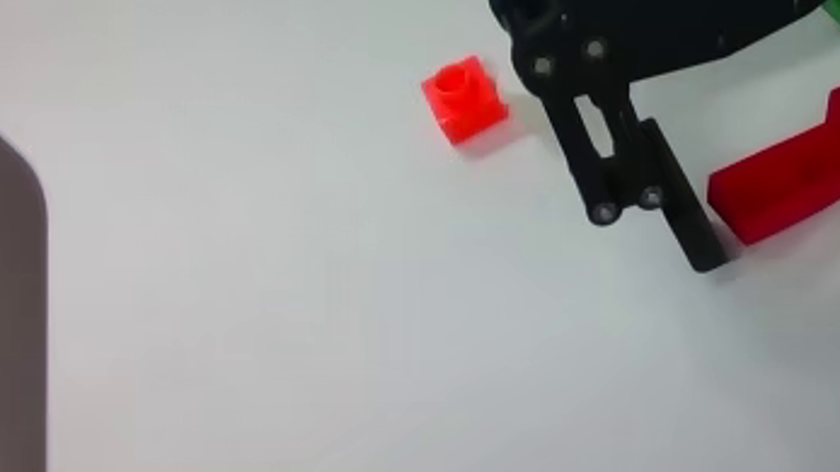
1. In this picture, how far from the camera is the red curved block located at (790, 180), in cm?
30.9
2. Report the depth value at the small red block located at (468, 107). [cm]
34.6
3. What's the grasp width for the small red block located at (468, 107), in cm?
1.6
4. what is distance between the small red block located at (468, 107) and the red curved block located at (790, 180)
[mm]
82
